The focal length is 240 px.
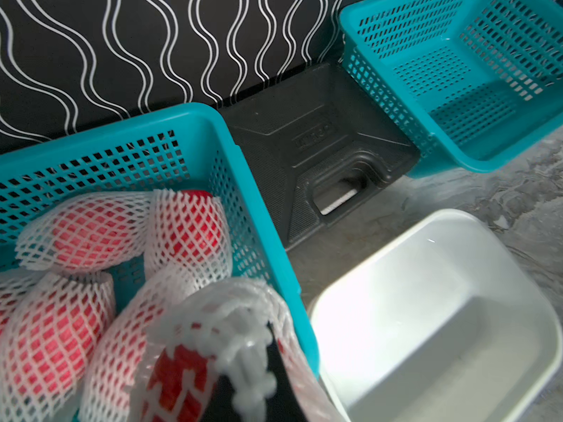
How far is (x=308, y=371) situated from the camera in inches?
2.79

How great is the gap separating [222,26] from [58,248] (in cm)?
26.4

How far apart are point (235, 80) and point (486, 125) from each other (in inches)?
16.73

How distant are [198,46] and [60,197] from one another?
21.1 cm

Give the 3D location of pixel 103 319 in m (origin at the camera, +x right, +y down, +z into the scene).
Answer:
(-0.157, 0.089, 0.196)

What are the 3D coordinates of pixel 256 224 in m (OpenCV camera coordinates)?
(-0.023, 0.011, 0.203)

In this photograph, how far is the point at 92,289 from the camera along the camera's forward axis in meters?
0.195

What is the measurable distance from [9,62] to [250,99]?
220mm

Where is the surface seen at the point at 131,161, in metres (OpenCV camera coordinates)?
(-0.159, -0.049, 0.233)

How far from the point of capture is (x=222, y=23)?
0.240 meters

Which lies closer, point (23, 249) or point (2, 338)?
point (2, 338)

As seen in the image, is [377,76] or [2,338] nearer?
[2,338]

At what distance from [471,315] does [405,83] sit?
34.5 centimetres

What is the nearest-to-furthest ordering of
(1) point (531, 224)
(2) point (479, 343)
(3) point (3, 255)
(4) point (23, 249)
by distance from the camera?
(4) point (23, 249)
(3) point (3, 255)
(2) point (479, 343)
(1) point (531, 224)

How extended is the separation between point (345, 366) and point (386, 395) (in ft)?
0.163

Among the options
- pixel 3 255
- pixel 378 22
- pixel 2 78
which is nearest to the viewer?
pixel 2 78

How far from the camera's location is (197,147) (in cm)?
25.4

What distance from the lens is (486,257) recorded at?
309 millimetres

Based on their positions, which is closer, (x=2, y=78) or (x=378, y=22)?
(x=2, y=78)

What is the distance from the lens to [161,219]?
21.8 cm

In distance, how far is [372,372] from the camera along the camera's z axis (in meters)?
0.282

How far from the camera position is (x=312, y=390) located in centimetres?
6.4

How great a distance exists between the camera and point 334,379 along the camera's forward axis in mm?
272
